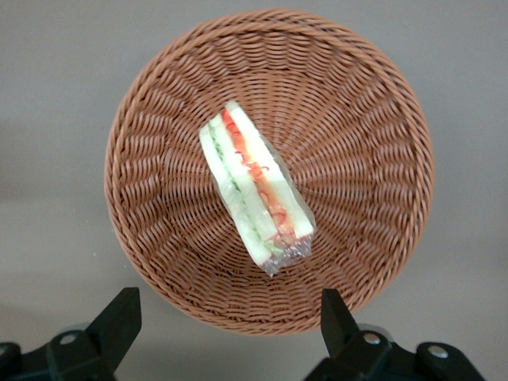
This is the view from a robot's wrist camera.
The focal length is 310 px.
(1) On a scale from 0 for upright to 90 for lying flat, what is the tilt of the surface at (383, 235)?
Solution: 28°.
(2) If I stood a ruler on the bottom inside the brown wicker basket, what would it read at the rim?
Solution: 4.5 cm.
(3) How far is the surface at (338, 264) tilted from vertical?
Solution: 35°.
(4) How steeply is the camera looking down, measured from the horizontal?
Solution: 81°.
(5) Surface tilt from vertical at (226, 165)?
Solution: 47°.
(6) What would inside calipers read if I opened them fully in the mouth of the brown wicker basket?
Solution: 27.3 cm.
